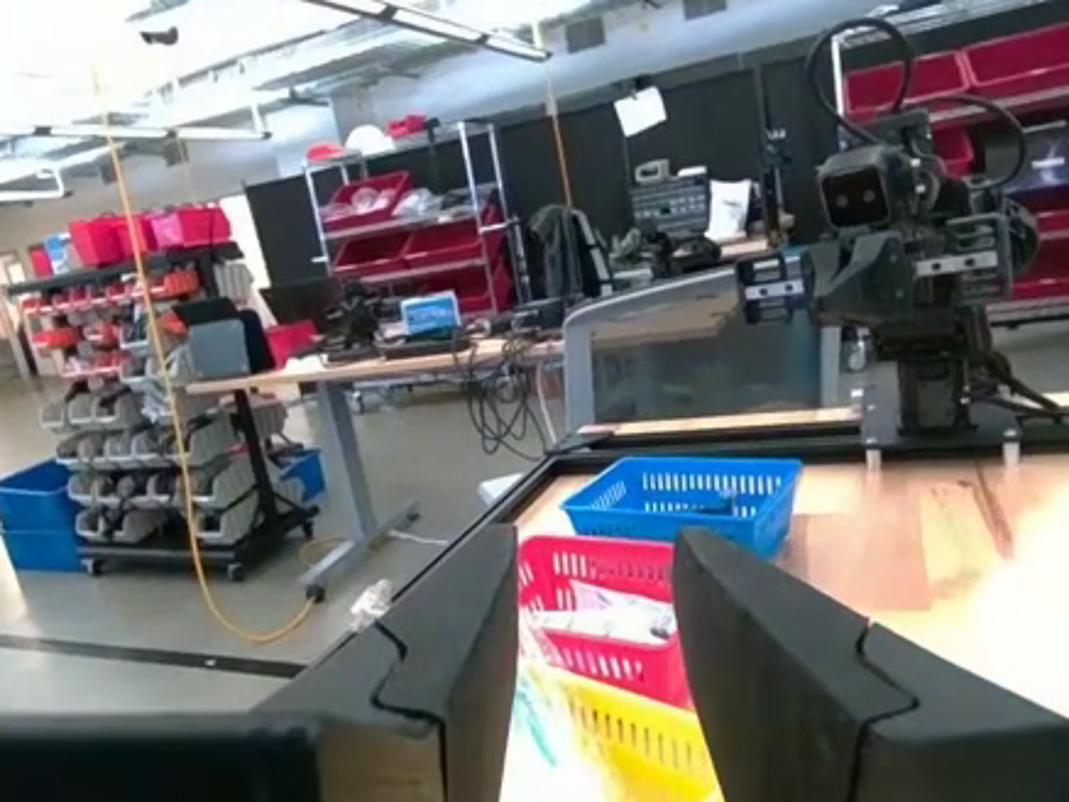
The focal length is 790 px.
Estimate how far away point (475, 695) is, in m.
0.075
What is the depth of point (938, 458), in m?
0.689
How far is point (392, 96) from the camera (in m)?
5.161
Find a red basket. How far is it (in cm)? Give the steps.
Location: (1040, 59)
Edge pixels: (1033, 31), (1045, 89)
Size in pixels = √((1045 - 1033)² + (89 - 31)²) = 59 px
Physical size ≈ 26.6 cm
Depth = focal length · physical size / size in pixels = 790 · 26.6 / 59 = 356.2 cm
